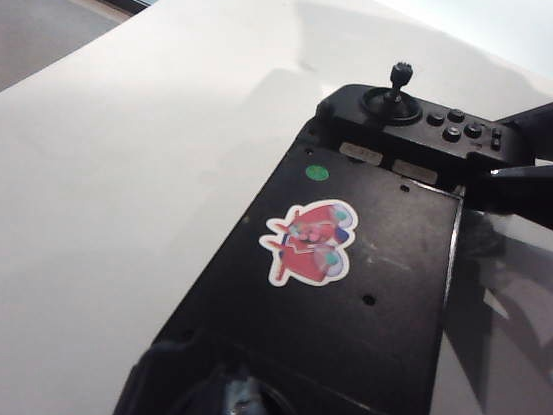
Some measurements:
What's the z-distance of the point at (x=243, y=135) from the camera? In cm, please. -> 24.2
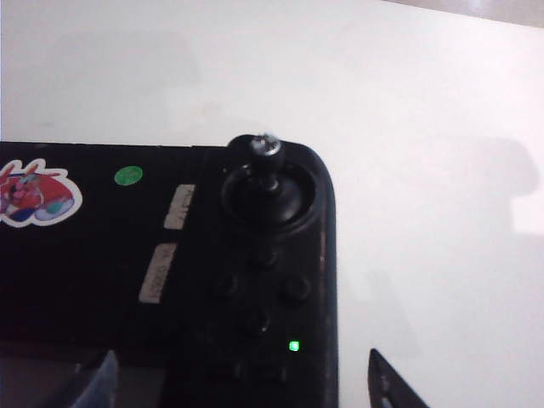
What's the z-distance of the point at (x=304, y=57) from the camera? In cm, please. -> 21.2
